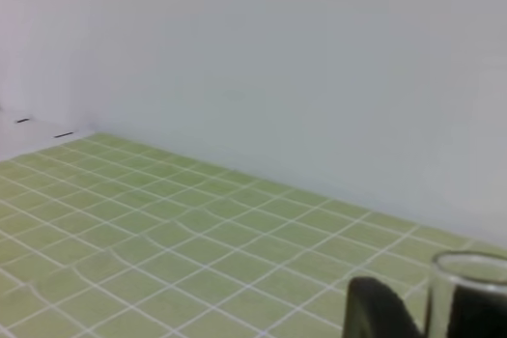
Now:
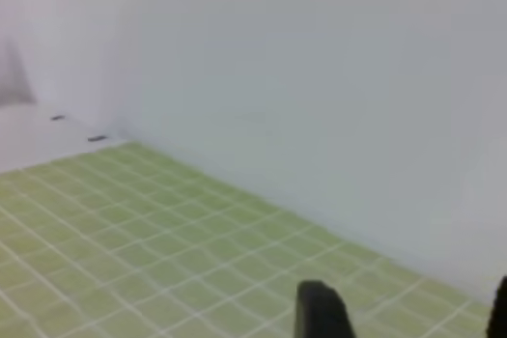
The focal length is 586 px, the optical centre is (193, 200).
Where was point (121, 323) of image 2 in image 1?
[86, 303]
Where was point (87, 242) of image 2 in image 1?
[50, 229]
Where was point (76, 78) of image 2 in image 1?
[35, 71]
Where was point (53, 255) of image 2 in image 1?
[12, 245]
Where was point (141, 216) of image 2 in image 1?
[110, 199]
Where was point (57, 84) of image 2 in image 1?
[16, 81]
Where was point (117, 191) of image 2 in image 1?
[84, 179]
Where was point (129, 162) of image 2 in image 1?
[98, 151]
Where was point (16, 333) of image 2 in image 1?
out of view
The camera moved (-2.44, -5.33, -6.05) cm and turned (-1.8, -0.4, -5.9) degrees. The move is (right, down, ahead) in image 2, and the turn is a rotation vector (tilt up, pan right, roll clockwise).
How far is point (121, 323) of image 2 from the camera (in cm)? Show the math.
Same point in image 1: (86, 303)
Lens distortion: small
Corrected for the turn = (86, 303) rotated by (1.8, 0.4, 5.9) degrees = (82, 273)
Parallax in y = 273 - 323 = -50 px
Pixels from centre = 273 - 200 = 73 px
Depth = (focal length * move down - pixels from centre * move ahead) / parallax = (586 * (-5.33) - 73 * (-6.05)) / (-50) = (-3123.38 - (-441.65)) / (-50) = -2681.73 / (-50) = 53.6 cm
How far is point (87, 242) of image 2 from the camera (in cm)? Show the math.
Same point in image 1: (50, 229)
Lens distortion: small
Corrected for the turn = (50, 229) rotated by (1.8, 0.4, 5.9) degrees = (53, 196)
Parallax in y = 196 - 242 = -46 px
Pixels from centre = 196 - 200 = -4 px
Depth = (focal length * move down - pixels from centre * move ahead) / parallax = (586 * (-5.33) - (-4) * (-6.05)) / (-46) = (-3123.38 - 24.2) / (-46) = -3147.58 / (-46) = 68.4 cm
